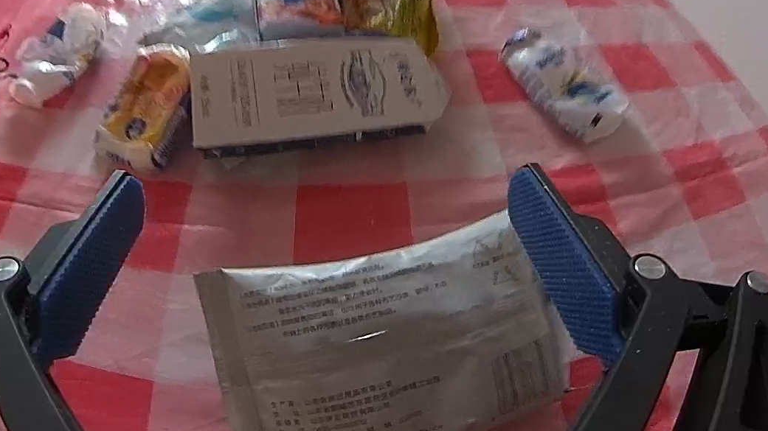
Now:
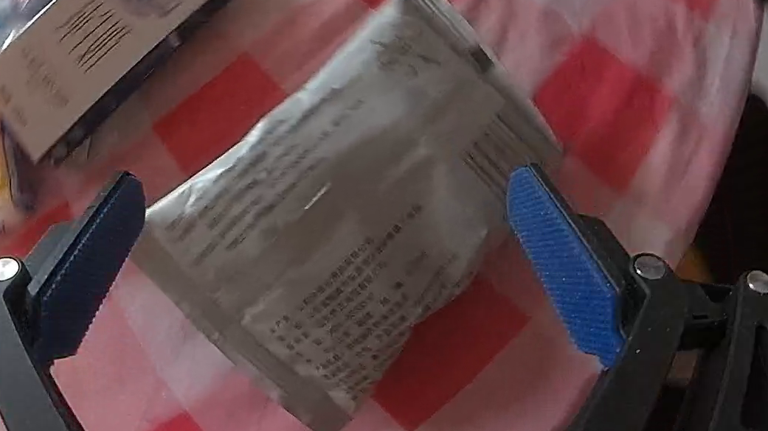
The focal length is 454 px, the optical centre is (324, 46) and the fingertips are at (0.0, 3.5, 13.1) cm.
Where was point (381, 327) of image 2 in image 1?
out of view
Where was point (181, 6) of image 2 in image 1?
[383, 116]
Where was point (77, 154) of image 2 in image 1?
[226, 160]
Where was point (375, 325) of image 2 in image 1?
out of view
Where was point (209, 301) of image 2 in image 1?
[240, 361]
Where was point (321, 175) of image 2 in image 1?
[384, 322]
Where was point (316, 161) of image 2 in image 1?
[386, 310]
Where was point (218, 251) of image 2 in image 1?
[274, 331]
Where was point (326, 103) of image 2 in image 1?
[419, 271]
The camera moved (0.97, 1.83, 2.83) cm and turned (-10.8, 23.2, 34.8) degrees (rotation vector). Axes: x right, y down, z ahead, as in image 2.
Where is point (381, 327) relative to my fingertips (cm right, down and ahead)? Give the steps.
Same point in image 1: out of view, so can't triangulate
Estimated depth ≈ 11.2 cm
Right of the camera ≈ 1.6 cm
Down from the camera ≈ 8.1 cm
From the fingertips = (right, down, depth) − fingertips = (1.6, 8.1, 11.2) − (0.0, 3.5, 13.1) = (1.6, 4.6, -1.9) cm
Between the fingers? no
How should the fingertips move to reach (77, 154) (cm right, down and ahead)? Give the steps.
Same point in image 1: (226, 160)
Lens distortion: too large to triangulate
Estimated depth ≈ 19.2 cm
Right of the camera ≈ -12.0 cm
Down from the camera ≈ 5.3 cm
From the fingertips = (right, down, depth) − fingertips = (-12.0, 5.3, 19.2) − (0.0, 3.5, 13.1) = (-12.0, 1.8, 6.1) cm
Between the fingers? no
